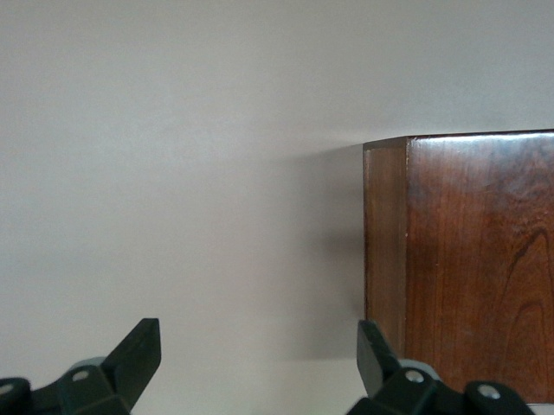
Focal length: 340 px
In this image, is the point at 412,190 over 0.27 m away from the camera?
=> yes
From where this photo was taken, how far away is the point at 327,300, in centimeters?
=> 63.0 cm.
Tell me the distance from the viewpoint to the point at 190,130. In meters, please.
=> Depth: 0.585 m.
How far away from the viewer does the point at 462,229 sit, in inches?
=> It's about 15.4 in away.
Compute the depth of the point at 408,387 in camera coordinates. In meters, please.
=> Looks like 0.100 m.
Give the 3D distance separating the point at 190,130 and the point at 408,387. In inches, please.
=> About 21.9 in, straight-line.
